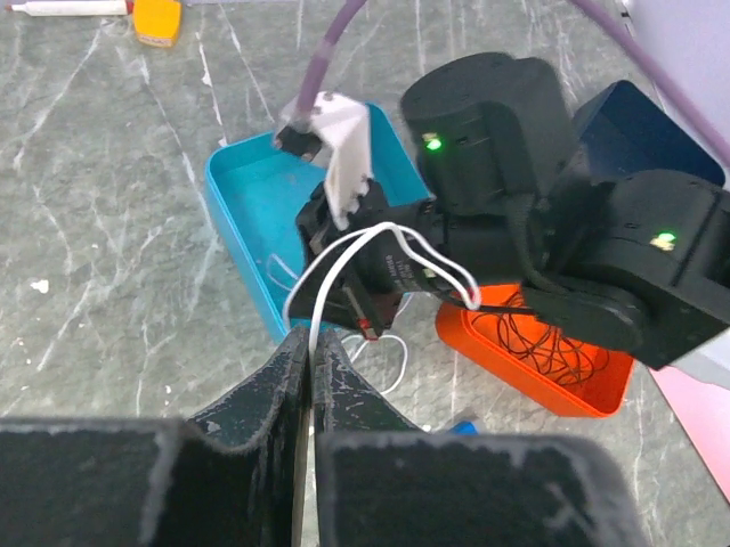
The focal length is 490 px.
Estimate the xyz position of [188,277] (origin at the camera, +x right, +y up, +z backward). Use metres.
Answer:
(-0.159, -0.004, -0.434)

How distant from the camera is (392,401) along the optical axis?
1.535 feet

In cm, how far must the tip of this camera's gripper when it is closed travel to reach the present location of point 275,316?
26.4

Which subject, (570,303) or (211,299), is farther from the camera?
(211,299)

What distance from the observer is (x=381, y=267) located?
0.30 meters

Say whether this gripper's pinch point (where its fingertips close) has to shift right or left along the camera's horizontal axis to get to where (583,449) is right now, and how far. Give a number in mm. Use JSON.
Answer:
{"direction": "right", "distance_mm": 30}

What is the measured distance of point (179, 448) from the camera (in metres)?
0.03

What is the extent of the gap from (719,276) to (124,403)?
403 mm

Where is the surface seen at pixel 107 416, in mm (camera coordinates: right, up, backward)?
(-209, -116, -385)

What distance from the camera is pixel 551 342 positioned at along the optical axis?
536 millimetres

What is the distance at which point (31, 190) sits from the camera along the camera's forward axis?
407 mm

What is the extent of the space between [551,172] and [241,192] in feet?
1.03

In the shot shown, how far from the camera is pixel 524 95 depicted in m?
0.21

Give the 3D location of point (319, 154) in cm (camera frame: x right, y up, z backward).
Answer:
(-2.7, 6.9, -28.6)

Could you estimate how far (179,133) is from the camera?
46.4cm

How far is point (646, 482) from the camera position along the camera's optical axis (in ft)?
1.76

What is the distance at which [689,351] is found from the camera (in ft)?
0.72

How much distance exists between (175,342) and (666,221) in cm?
36.4

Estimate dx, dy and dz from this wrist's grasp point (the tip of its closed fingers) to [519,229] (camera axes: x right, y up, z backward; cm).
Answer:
(8.6, 3.9, -8.4)

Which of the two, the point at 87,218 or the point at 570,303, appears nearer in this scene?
the point at 570,303

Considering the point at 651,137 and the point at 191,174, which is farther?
the point at 651,137

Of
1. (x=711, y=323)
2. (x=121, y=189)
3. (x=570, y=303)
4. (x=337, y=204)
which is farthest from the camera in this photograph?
(x=121, y=189)

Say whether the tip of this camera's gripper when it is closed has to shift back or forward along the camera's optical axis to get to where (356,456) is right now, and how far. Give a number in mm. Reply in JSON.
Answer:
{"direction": "back", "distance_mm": 116}

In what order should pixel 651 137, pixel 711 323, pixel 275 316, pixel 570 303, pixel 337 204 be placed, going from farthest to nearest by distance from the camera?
pixel 651 137
pixel 275 316
pixel 337 204
pixel 570 303
pixel 711 323

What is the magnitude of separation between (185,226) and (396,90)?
284 mm

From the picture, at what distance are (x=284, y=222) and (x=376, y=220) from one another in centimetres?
19.2
